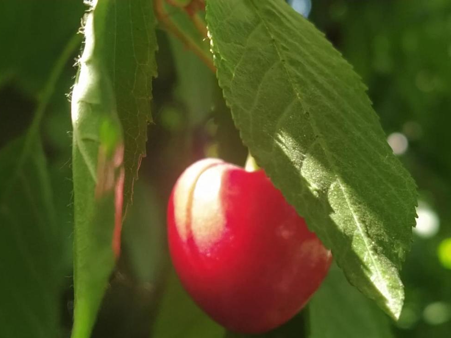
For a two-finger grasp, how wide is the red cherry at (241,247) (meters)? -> 0.022 meters
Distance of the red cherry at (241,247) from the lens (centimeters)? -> 11.4 centimeters
